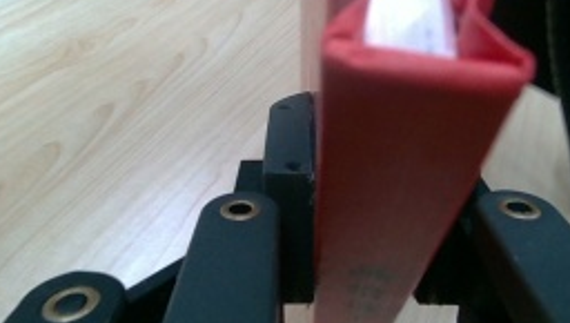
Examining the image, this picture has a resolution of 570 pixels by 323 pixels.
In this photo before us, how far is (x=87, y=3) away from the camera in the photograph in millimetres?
418

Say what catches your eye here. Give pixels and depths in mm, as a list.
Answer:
- red cover (397, 150): 54 mm

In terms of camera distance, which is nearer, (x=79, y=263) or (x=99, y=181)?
(x=79, y=263)

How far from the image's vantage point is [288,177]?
82 mm

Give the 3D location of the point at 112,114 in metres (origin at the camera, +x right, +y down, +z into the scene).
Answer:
(-0.121, -0.033, 0.343)

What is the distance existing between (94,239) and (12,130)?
0.10 m

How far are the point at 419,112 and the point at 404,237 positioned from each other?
0.076ft

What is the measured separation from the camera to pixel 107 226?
0.29 metres

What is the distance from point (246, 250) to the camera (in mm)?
67

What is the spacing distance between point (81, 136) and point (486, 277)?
0.993ft

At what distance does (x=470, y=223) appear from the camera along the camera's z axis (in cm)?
7.5

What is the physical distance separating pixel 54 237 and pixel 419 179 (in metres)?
0.26

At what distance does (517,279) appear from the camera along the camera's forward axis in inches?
2.39

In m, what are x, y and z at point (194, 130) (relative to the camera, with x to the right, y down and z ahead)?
(-0.066, -0.023, 0.355)

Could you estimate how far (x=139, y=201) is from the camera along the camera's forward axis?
0.996 ft

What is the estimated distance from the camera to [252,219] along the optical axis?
74 millimetres

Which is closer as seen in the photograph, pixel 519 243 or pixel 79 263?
pixel 519 243

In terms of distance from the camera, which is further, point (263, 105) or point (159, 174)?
point (263, 105)
